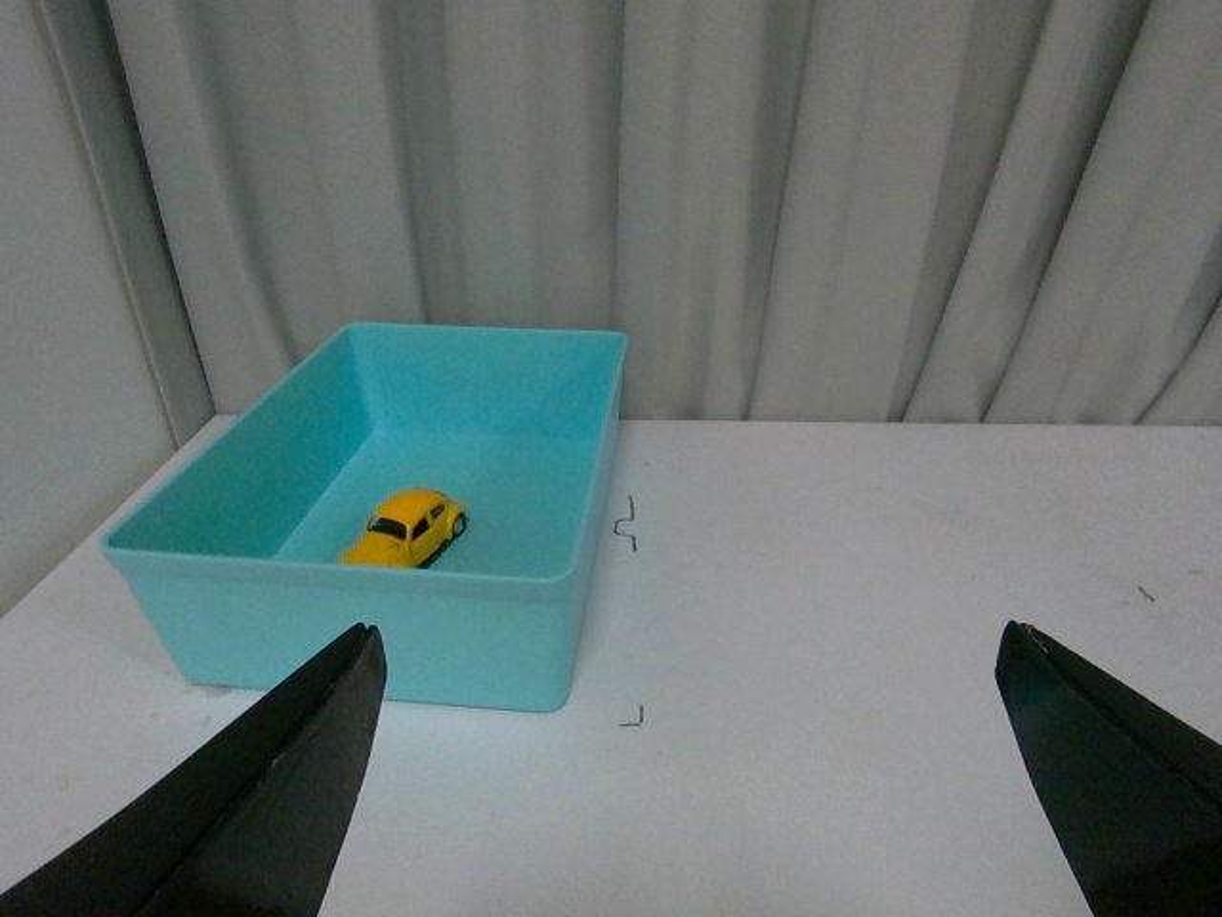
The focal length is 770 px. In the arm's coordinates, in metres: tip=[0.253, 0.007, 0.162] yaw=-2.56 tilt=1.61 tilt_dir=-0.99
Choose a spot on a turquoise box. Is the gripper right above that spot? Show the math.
Turquoise box: pixel (440, 640)
Spot straight below the gripper: below the picture
Offset right in the picture ≈ -0.088 m
Offset up in the picture ≈ 0.212 m
Picture right, in the arm's axes = (cos(yaw), sin(yaw)) = (cos(-2.56), sin(-2.56)) = (-0.836, -0.549)
Picture up, in the arm's axes = (-sin(yaw), cos(yaw)) = (0.549, -0.836)
Move = offset right * picture right + offset up * picture up = -0.088 * (-0.836, -0.549) + 0.212 * (0.549, -0.836) = (0.190, -0.129) m
Target = tip + move = (0.253, 0.007) + (0.190, -0.129) = (0.443, -0.122) m
Distance to move = sqrt(0.190^2 + (-0.129)^2) = 0.230 m
Lined up (within 0.02 m)? 0.230 >= 0.02, so no
